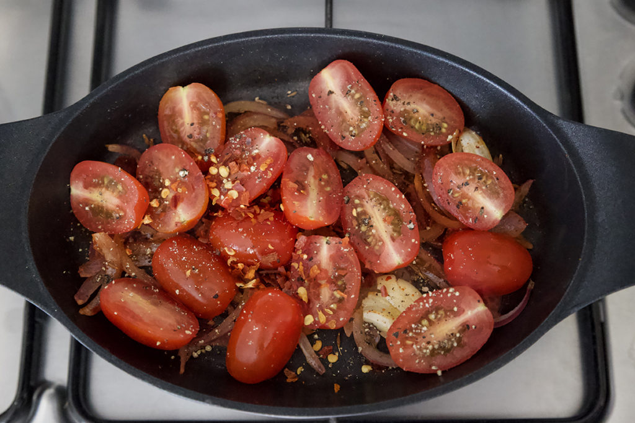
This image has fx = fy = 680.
### Looking at this photo, is the point at x=604, y=166 or the sliced red onion at x=255, y=108 farther from where the picture was taken?
That would be the sliced red onion at x=255, y=108.

### Estimate the real-world distance between the halved cherry tomato at x=439, y=329 and the sliced red onion at x=255, y=108. Give it in centimeters.
Roughly 12.8 cm in a straight line.

### How much farther off is the point at x=622, y=53 than the point at x=46, y=218? Give it in centimeters.
The gap is 5.3 cm.

### The halved cherry tomato at x=439, y=329 — depth? Give it in centimeters.
About 27.2 cm from the camera.

### Along the viewing direction, how far away is the point at x=415, y=339? Give it in centimeters.
Close to 27.3 cm.

